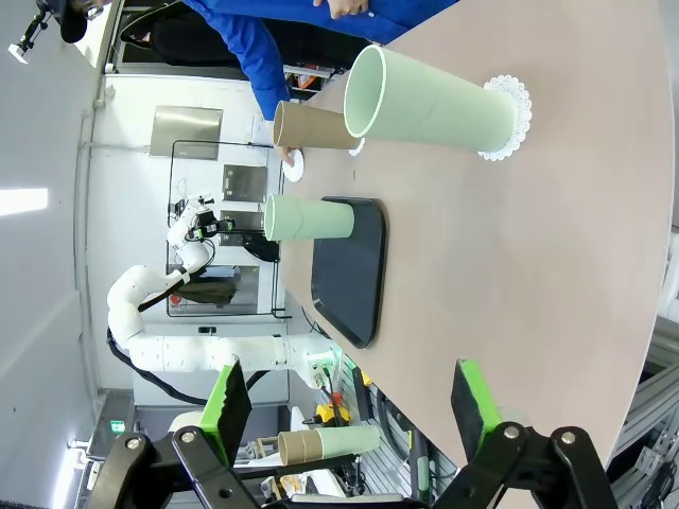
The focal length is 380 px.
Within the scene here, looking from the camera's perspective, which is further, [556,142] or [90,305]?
[90,305]

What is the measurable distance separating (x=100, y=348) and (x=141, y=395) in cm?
76.6

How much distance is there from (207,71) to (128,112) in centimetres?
104.3

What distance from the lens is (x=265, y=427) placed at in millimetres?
5204

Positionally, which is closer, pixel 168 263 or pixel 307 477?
pixel 307 477

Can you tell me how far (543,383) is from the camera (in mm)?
316

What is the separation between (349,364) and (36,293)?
2918 millimetres

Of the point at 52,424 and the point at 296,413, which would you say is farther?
the point at 52,424

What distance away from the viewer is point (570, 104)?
0.284 meters

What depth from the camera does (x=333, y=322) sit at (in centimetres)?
79.1

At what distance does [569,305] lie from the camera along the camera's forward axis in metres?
0.296

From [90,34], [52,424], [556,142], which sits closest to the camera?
[556,142]

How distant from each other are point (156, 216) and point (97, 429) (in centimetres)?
269.3

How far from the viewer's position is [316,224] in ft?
2.276

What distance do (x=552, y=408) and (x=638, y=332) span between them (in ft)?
0.376

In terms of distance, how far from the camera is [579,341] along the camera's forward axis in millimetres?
282

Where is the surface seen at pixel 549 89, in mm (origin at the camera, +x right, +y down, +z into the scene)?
(199, -168, 304)

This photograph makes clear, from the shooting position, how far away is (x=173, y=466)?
9.0 centimetres

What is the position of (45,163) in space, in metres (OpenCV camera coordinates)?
(-2.519, -0.863, 2.513)

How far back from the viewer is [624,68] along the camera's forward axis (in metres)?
0.224

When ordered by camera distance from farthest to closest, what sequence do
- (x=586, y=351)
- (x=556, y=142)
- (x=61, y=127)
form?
(x=61, y=127) → (x=556, y=142) → (x=586, y=351)

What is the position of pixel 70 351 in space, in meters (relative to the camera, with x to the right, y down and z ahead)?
(-2.799, 0.894, 3.234)

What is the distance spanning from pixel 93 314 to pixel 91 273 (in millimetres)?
490
